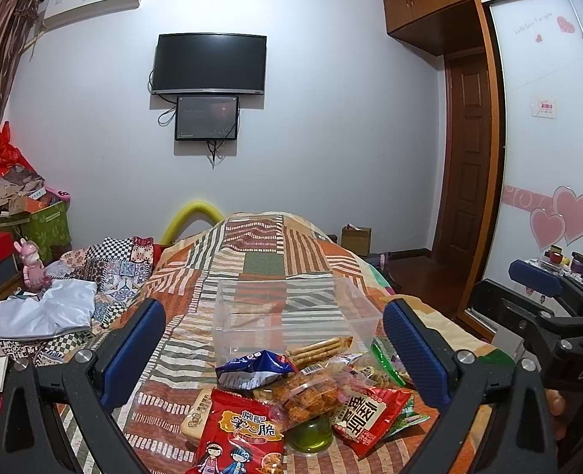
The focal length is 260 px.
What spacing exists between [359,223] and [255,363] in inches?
75.84

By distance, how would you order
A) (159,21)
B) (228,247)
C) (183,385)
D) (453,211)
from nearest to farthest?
(183,385)
(228,247)
(159,21)
(453,211)

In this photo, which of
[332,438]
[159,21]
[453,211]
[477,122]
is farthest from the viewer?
[453,211]

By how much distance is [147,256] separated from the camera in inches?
39.67

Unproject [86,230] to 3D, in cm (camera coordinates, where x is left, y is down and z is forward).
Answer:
(145.6, -2.8, 144.5)

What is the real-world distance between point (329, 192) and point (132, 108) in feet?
5.02

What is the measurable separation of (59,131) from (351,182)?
2239 millimetres

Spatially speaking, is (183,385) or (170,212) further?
(170,212)

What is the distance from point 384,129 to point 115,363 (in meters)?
2.21

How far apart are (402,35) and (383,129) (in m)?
0.93

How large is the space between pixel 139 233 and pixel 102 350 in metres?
1.81

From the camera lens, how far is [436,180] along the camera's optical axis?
2224mm

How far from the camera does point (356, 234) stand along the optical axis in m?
1.73

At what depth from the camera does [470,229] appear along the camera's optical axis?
72.01 inches

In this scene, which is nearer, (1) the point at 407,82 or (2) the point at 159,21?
(2) the point at 159,21

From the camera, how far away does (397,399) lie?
21.6 centimetres

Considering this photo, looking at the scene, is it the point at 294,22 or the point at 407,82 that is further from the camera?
the point at 407,82

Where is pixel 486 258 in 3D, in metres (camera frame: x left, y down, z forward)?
(-1.126, 0.138, 1.193)

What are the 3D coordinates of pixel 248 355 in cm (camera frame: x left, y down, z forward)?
(4.9, 14.4, 29.0)

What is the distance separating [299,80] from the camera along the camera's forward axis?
159.3 centimetres

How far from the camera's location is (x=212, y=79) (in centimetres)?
136.9

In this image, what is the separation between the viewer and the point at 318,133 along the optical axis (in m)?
1.76

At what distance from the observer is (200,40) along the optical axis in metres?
1.25
